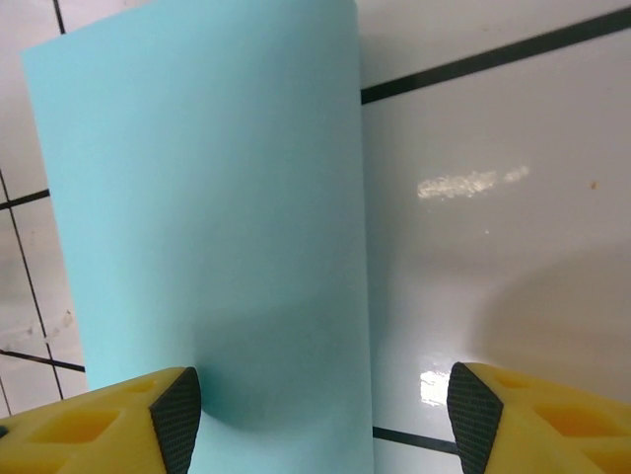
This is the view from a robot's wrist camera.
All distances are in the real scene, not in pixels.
The Euclidean distance from the spot at pixel (178, 323) to the spot at pixel (345, 42) measures 7.8 cm.
The estimated depth of the spot at pixel (543, 89) from the camera is 8.2 cm.
The spot at pixel (92, 31) has a depth from the camera of 9.1 cm.
Measured from the camera, the spot at pixel (522, 33) is 8.2 cm away.
Relative to the camera, the spot at pixel (178, 323) sits at a depth of 10.0 cm.
The scene depth at the spot at pixel (221, 175) is 8.8 cm.
Along the camera's viewing axis, the spot at pixel (280, 421) is 9.8 cm out.
The distance between the lens and the spot at pixel (345, 42) is 8.2 cm.
